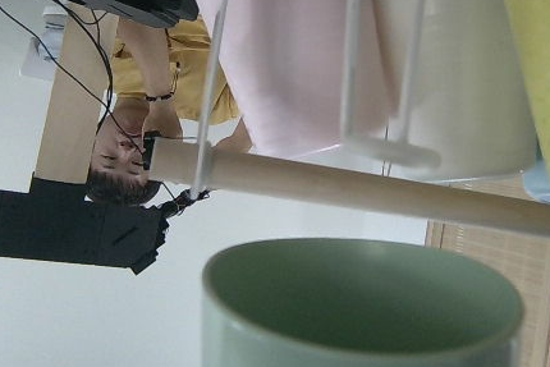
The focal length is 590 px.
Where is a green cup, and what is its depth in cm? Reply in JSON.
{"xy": [312, 319], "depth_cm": 17.5}
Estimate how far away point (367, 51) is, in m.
0.24
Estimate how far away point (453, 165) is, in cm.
23.7
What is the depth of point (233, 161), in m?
0.20
